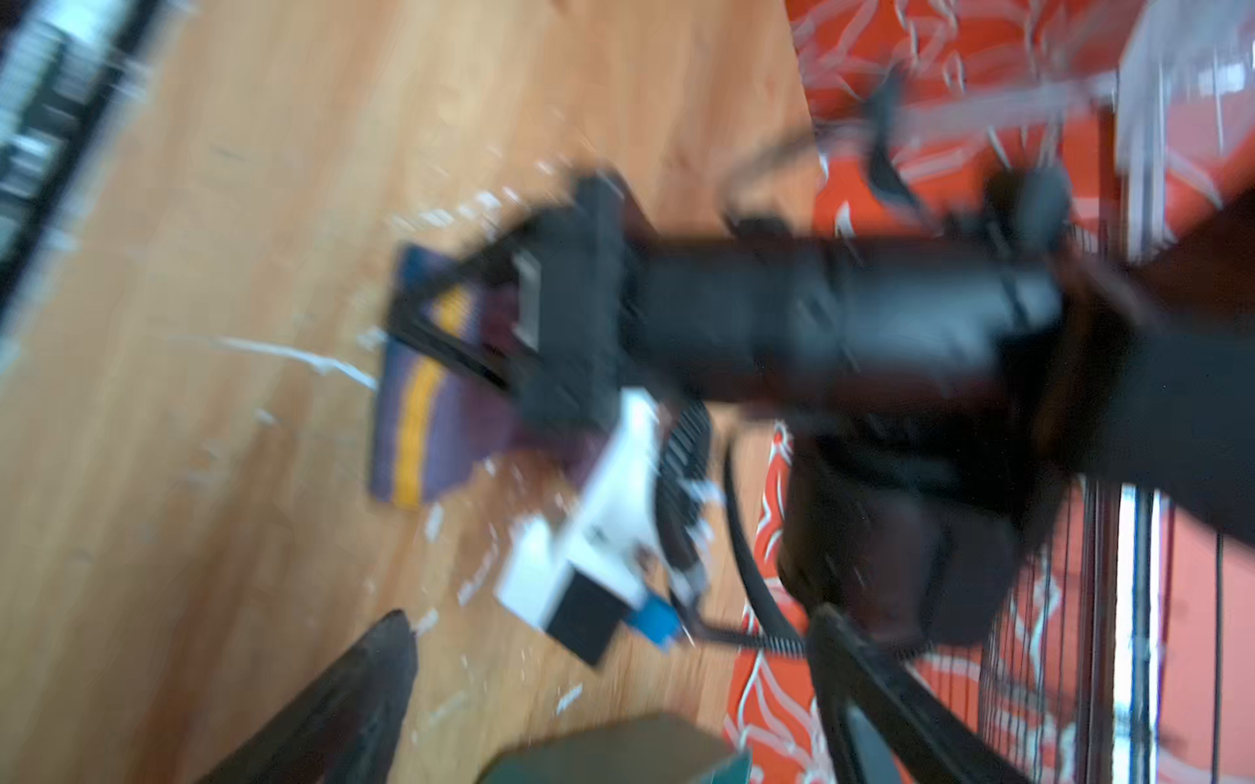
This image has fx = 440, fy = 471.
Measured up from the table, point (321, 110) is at 0.0 inches.
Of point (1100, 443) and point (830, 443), point (830, 443) is lower.
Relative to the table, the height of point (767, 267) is 5.7 inches.
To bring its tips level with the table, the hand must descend 5.2 inches.
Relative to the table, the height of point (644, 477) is 4.5 inches.
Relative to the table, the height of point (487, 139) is 0.0 inches.
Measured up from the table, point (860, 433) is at 6.6 inches.
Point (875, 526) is 6.9 inches above the table.
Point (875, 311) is 6.8 inches above the table.
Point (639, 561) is 4.3 inches above the table.
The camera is 7.2 inches above the table.
